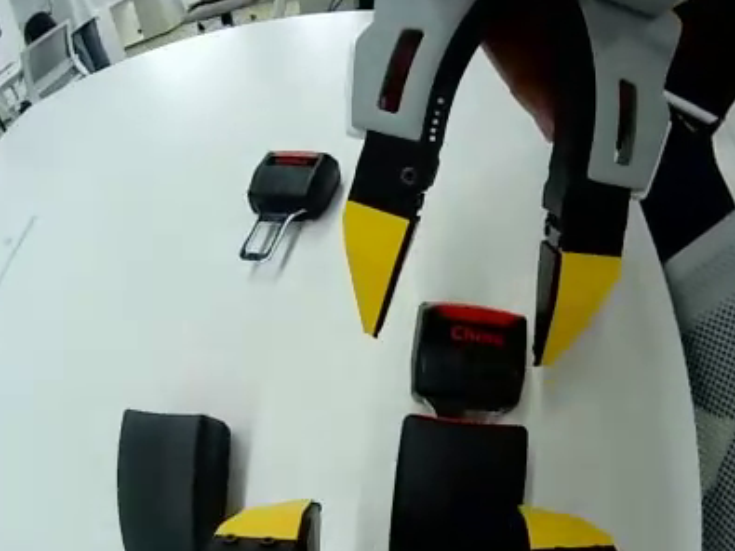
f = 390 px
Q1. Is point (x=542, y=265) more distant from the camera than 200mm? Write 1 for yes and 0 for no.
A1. 0

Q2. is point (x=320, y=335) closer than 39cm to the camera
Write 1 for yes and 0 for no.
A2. 1

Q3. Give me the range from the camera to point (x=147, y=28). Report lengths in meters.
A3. About 2.669m from the camera.

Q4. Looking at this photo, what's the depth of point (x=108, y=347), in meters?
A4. Around 0.200m.

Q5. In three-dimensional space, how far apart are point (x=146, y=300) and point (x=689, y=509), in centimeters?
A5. About 32.7cm, straight-line.

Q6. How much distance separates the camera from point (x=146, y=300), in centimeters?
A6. Roughly 21.7cm from the viewpoint.

